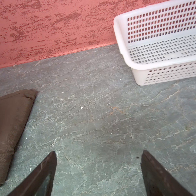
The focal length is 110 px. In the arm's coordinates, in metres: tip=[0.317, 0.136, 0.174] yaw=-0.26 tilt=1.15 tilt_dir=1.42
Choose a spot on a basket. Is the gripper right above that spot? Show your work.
Basket: at (188, 74)
Spot straight below the gripper: (115, 175)
Gap right in the image ≈ 0.210 m
Gap up in the image ≈ 0.195 m
Image right, in the arm's axes = (cos(yaw), sin(yaw)) = (cos(-0.26), sin(-0.26)) = (0.966, -0.257)
Image up, in the arm's axes = (-sin(yaw), cos(yaw)) = (0.257, 0.966)
Move = gap right * image right + gap up * image up = 0.210 * (0.966, -0.257) + 0.195 * (0.257, 0.966) = (0.253, 0.134) m
Goal = tip + move = (0.317, 0.136) + (0.253, 0.134) = (0.570, 0.270) m
Length of the move = sqrt(0.253^2 + 0.134^2) = 0.286 m
Lined up (within 0.02 m)? 0.286 >= 0.02, so no
